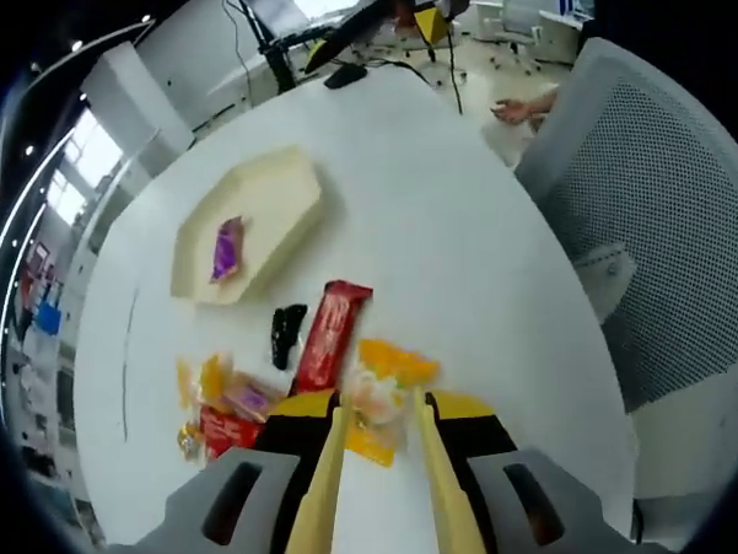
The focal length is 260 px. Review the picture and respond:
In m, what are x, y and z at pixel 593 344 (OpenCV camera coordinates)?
(0.154, 0.047, 0.125)

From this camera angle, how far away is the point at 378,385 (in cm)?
14.9

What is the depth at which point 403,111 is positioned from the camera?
308 mm

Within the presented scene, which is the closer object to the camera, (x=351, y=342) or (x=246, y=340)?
(x=351, y=342)

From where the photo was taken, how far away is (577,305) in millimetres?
141

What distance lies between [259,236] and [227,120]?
4.079m

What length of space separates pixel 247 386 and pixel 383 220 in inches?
6.94

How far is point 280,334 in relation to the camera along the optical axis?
0.614 ft

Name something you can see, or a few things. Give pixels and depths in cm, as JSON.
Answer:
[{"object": "orange snack packet", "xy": [383, 404], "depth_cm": 14.3}, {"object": "hexagonal tray", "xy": [297, 177], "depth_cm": 27.9}]

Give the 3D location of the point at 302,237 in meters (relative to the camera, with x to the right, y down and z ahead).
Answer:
(-0.061, -0.036, 0.231)

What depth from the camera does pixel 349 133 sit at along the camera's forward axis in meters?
0.310

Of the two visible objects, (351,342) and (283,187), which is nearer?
(351,342)

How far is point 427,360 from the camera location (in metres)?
0.152

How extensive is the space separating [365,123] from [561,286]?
0.309 metres

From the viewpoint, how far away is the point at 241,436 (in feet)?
0.493

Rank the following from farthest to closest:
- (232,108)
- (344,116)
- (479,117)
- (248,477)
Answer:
1. (232,108)
2. (479,117)
3. (344,116)
4. (248,477)

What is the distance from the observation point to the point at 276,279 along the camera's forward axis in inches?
8.85

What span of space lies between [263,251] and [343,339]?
5.14 inches
